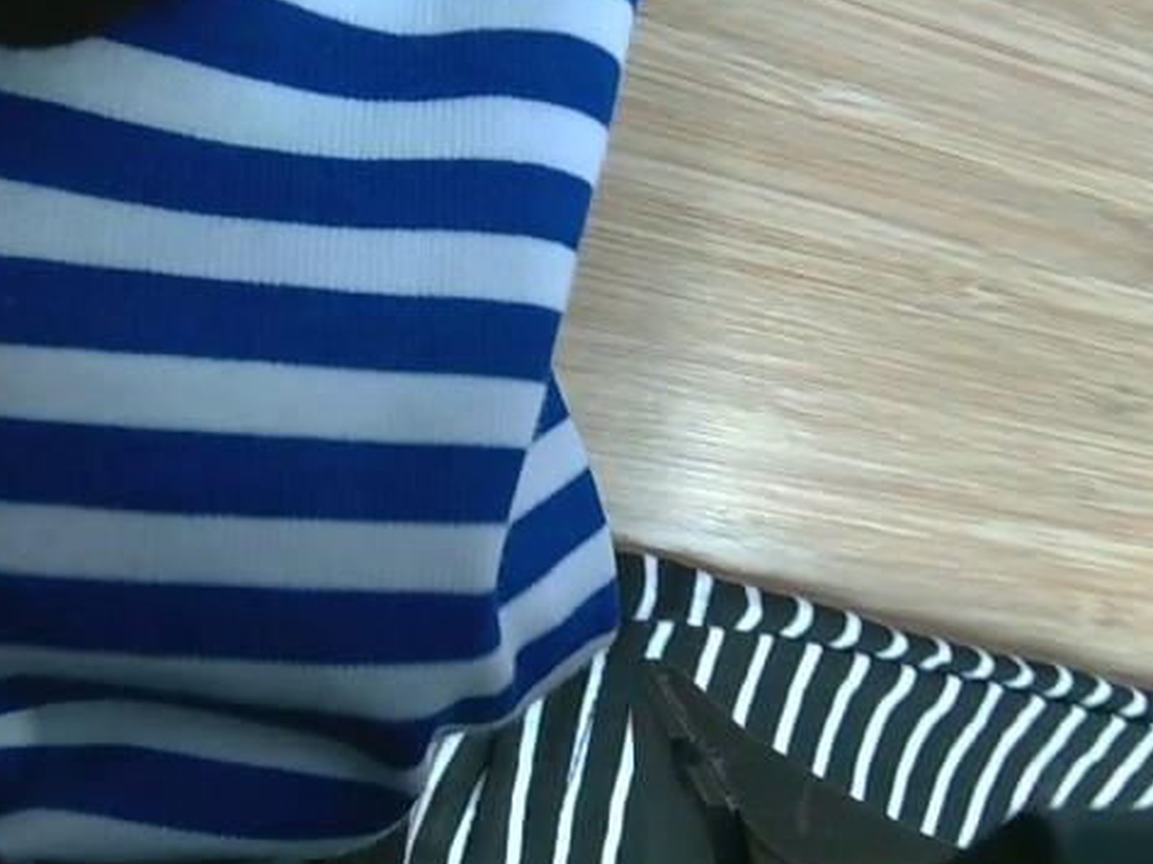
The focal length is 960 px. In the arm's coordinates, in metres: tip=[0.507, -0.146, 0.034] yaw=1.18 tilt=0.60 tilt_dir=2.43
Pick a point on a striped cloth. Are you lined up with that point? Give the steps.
Striped cloth: pixel (236, 518)
Spot straight below the gripper: (531, 670)
Gap right in the image ≈ -0.034 m
Gap up in the image ≈ 0.046 m
Image right, in the arm's axes = (cos(yaw), sin(yaw)) = (cos(1.18), sin(1.18)) = (0.381, 0.925)
Image up, in the arm's axes = (-sin(yaw), cos(yaw)) = (-0.925, 0.381)
Move = gap right × image right + gap up × image up = -0.034 × (0.381, 0.925) + 0.046 × (-0.925, 0.381) = (-0.056, -0.014) m
Target = tip + move = (0.507, -0.146) + (-0.056, -0.014) = (0.451, -0.160) m
Length of the move = √((-0.056)² + (-0.014)²) = 0.058 m
Lined up (within 0.02 m)? 0.058 ≥ 0.02, so no
